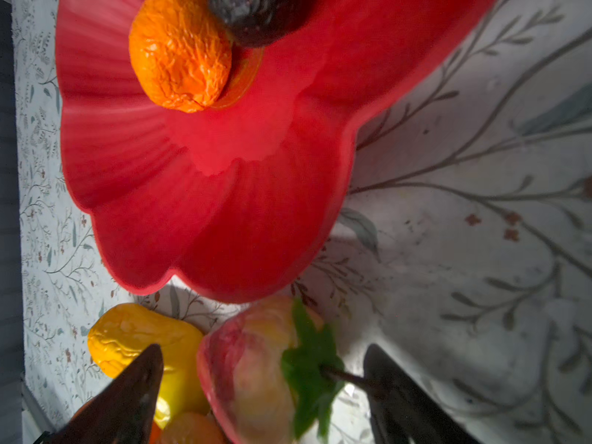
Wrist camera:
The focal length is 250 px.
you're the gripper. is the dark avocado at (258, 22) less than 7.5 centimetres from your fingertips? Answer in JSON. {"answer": false}
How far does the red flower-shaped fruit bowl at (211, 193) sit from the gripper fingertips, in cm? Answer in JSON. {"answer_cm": 9.0}
